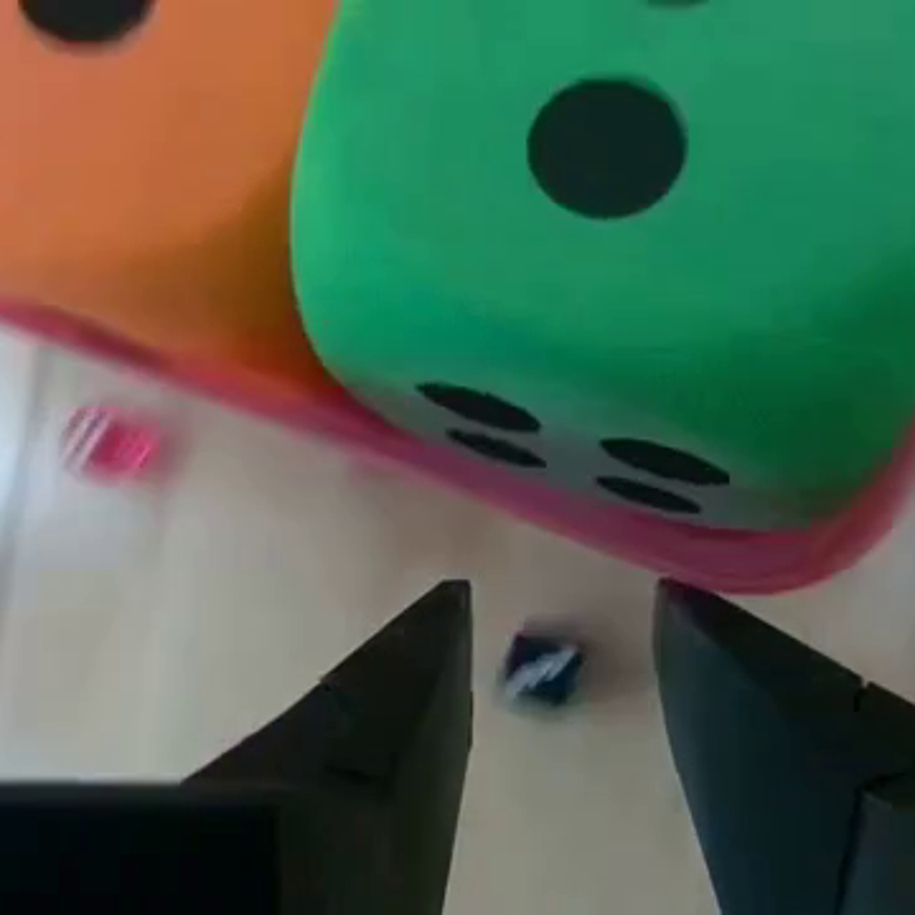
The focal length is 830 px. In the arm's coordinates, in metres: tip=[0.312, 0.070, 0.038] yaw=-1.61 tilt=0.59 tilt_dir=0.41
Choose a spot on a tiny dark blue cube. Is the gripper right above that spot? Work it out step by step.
Tiny dark blue cube: pixel (542, 667)
Spot straight below the gripper: (625, 610)
Gap right in the picture ≈ -0.017 m
Gap up in the picture ≈ -0.011 m
Picture right, in the arm's axes = (cos(yaw), sin(yaw)) = (cos(-1.61), sin(-1.61)) = (-0.039, -0.999)
Picture up, in the arm's axes = (-sin(yaw), cos(yaw)) = (0.999, -0.039)
Move = gap right × picture right + gap up × picture up = -0.017 × (-0.039, -0.999) + (-0.011) × (0.999, -0.039) = (-0.010, 0.017) m
Goal = tip + move = (0.312, 0.070) + (-0.010, 0.017) = (0.302, 0.087) m
Length of the move = √((-0.010)² + 0.017²) = 0.01972 m
Lined up (within 0.02 m)? 0.01972 < 0.02, so yes
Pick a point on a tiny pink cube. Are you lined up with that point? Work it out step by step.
Tiny pink cube: pixel (110, 451)
Spot straight below the gripper: (625, 610)
Gap right in the picture ≈ -0.123 m
Gap up in the picture ≈ 0.039 m
Picture right, in the arm's axes = (cos(yaw), sin(yaw)) = (cos(-1.61), sin(-1.61)) = (-0.039, -0.999)
Picture up, in the arm's axes = (-sin(yaw), cos(yaw)) = (0.999, -0.039)
Move = gap right × picture right + gap up × picture up = -0.123 × (-0.039, -0.999) + 0.039 × (0.999, -0.039) = (0.044, 0.121) m
Goal = tip + move = (0.312, 0.070) + (0.044, 0.121) = (0.356, 0.191) m
Length of the move = √(0.044² + 0.121²) = 0.129 m
Lined up (within 0.02 m)? 0.129 ≥ 0.02, so no
